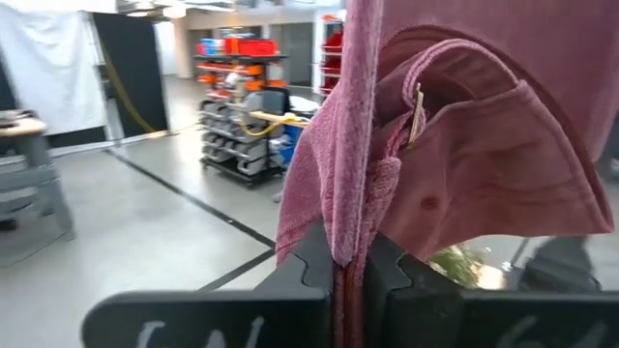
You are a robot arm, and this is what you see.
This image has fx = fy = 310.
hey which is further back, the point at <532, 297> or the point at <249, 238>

The point at <249, 238>.

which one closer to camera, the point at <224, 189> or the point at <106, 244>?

The point at <106, 244>.

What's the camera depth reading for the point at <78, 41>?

About 378 cm.

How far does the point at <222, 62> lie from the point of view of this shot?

About 299 cm.

